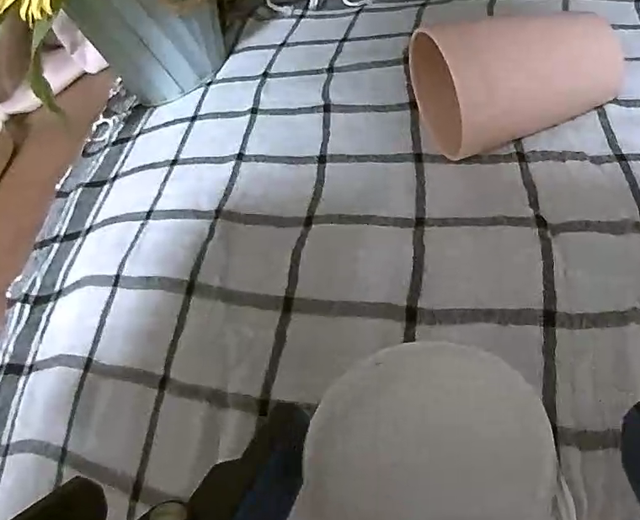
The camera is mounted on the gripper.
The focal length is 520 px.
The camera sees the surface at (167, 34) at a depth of 0.393 metres.
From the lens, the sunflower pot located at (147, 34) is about 0.385 metres away.
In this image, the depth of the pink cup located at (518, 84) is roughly 0.229 metres.
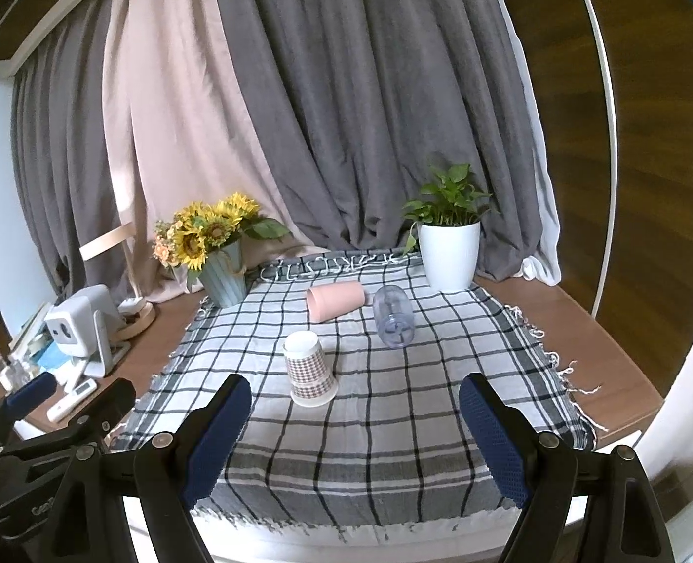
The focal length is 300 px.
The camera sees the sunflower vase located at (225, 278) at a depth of 0.708 metres.
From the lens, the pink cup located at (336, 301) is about 0.598 metres away.
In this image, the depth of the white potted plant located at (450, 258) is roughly 0.607 metres.
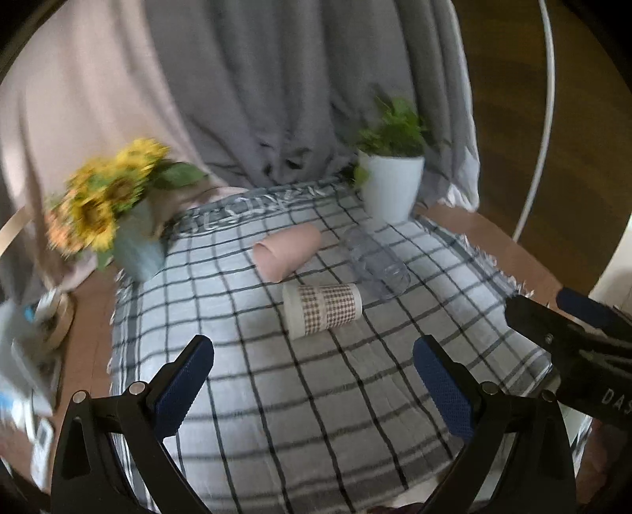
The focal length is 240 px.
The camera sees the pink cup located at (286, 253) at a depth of 0.369 metres.
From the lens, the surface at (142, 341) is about 0.313 metres away.
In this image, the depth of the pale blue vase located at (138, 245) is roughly 0.372 metres.
